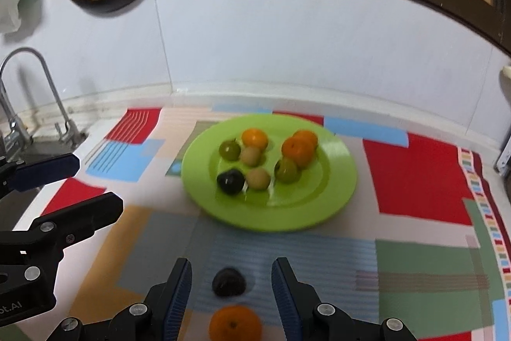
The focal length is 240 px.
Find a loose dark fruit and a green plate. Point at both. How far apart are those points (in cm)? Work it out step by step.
Loose dark fruit: pixel (228, 282), depth ≈ 18.5 cm
Green plate: pixel (339, 173), depth ≈ 26.8 cm
Offset in the image plane ≈ 16.5 cm
Depth offset = 26.8 − 18.5 = 8.3 cm
Straight-line distance = √(offset in the image plane² + depth offset²) = √(16.5² + 8.3²) = 18.5 cm
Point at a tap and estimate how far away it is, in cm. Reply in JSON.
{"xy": [51, 83], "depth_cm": 32.5}
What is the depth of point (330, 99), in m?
0.34
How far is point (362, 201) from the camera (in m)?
0.26
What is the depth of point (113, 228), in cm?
25.7
